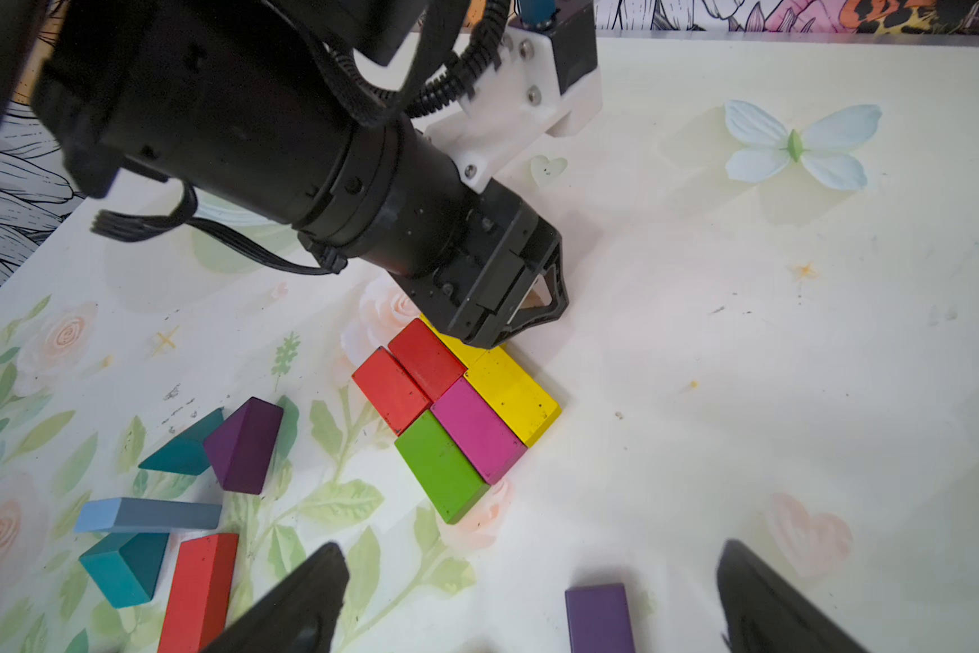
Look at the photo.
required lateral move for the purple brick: right
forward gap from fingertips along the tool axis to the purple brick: 1.7 inches
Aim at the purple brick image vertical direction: down
